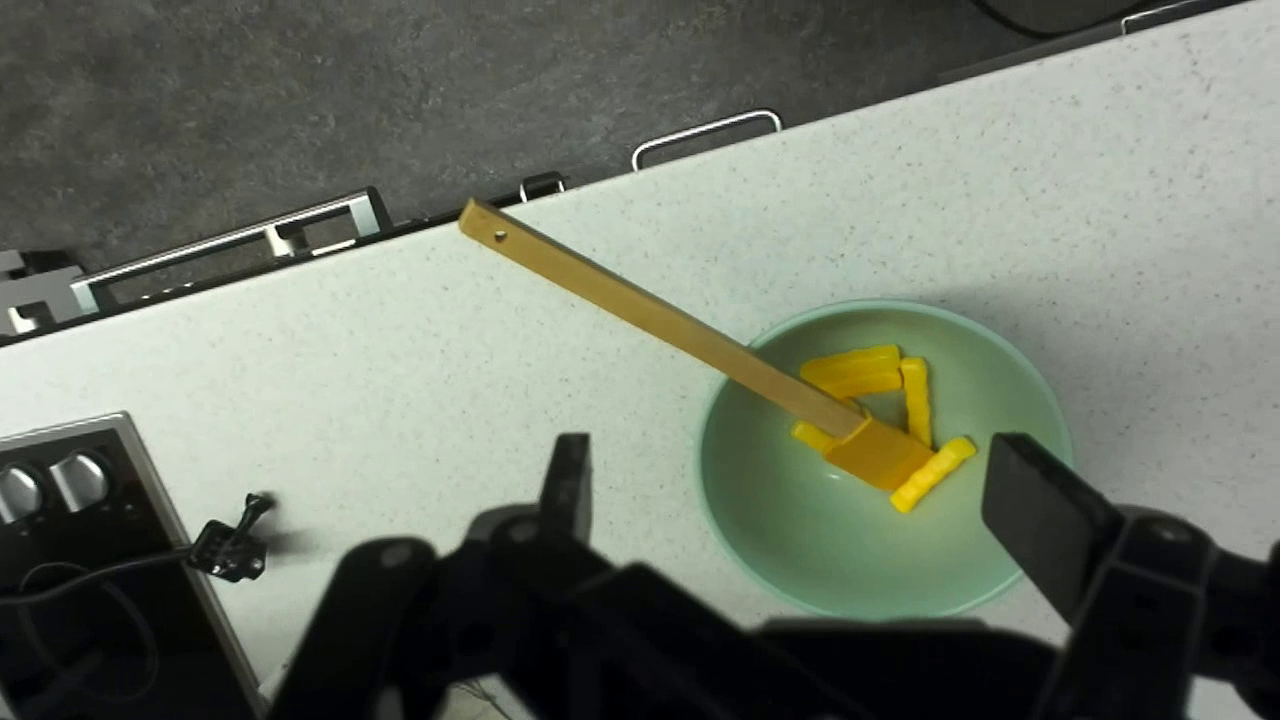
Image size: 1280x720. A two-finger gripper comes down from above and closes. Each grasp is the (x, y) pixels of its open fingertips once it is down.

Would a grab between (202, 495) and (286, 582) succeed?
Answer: Yes

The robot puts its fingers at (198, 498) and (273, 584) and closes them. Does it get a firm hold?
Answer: Yes

